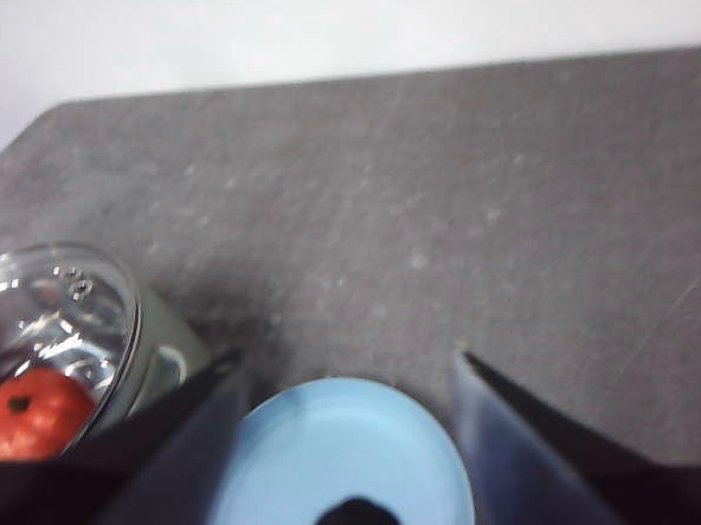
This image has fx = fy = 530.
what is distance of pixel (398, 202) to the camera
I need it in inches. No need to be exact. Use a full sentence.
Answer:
Looking through the camera, pixel (398, 202) is about 22 inches away.
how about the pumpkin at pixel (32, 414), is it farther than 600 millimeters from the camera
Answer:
No.
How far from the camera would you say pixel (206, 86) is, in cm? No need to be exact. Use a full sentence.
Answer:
Pixel (206, 86) is at a depth of 86 centimeters.
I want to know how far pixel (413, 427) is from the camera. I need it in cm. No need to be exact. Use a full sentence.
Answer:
From the viewpoint of this photo, pixel (413, 427) is 39 centimeters away.
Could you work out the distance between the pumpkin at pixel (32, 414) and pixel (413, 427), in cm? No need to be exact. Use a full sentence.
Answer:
The pumpkin at pixel (32, 414) and pixel (413, 427) sit about 27 centimeters from each other.
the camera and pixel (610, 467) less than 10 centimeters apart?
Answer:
Yes.
